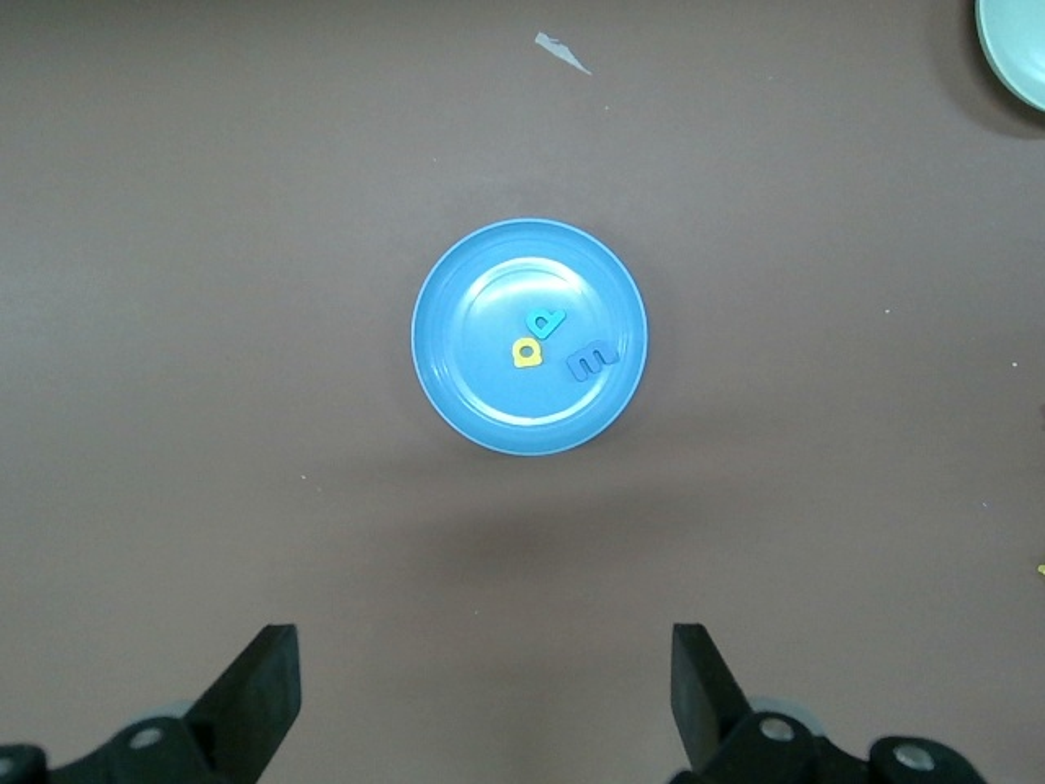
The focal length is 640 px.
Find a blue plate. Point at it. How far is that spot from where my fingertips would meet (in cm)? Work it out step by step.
Where the fingertips would meet: at (487, 638), depth: about 16.4 cm
Blue plate: at (508, 278), depth: about 53.9 cm
Ahead = object depth - fingertip depth = 53.9 - 16.4 = 37.5 cm
Right of the fingertips: about -0.6 cm
Down from the fingertips: about -16.5 cm
Straight-line distance = sqrt(ahead^2 + right^2 + down^2) = sqrt(37.5^2 + (-0.6)^2 + (-16.5)^2) = 41.0 cm
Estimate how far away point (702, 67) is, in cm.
52.0
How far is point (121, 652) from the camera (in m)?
0.600
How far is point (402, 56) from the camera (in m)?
0.522
